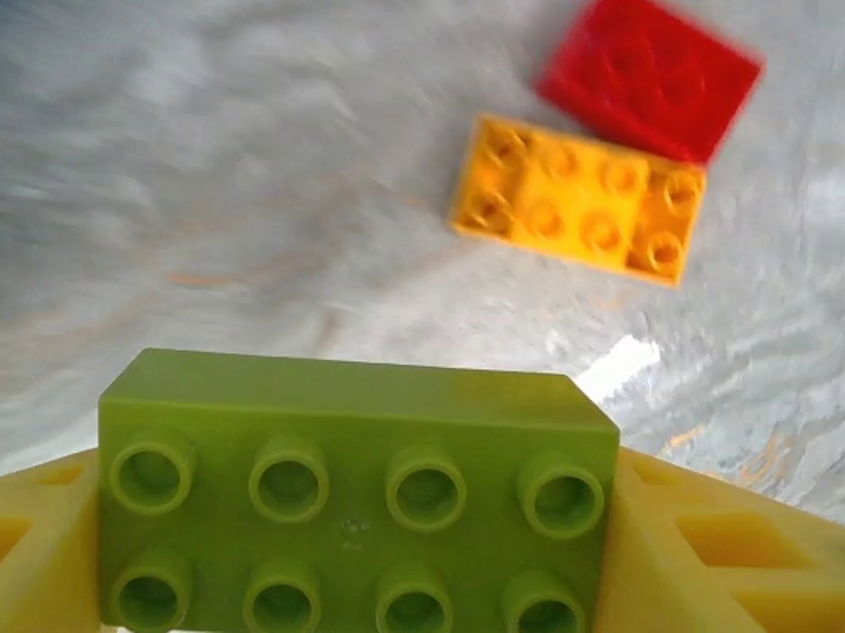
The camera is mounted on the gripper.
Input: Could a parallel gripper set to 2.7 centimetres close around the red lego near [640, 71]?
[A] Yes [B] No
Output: B
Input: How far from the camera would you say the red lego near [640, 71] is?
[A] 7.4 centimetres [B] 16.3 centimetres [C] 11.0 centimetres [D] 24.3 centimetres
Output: B
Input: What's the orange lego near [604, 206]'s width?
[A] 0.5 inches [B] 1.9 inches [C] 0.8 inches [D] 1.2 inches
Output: D
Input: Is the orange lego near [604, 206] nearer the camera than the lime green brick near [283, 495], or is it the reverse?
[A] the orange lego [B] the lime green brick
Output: B
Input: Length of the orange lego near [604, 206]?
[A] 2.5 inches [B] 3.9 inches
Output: A
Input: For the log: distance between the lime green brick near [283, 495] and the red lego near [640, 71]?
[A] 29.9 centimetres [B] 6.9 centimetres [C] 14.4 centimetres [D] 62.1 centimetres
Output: C
